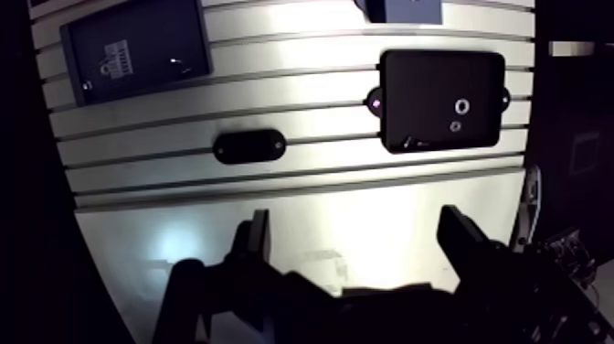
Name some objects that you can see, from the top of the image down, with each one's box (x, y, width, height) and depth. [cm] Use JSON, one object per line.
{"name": "black rectangular tray", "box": [60, 0, 153, 106], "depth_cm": 42.5}
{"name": "black oval plastic part", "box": [365, 87, 18, 31], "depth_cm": 47.3}
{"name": "silver metal ring", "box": [455, 99, 16, 16], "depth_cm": 48.2}
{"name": "black oval plastic part", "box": [213, 129, 74, 36], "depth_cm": 48.7}

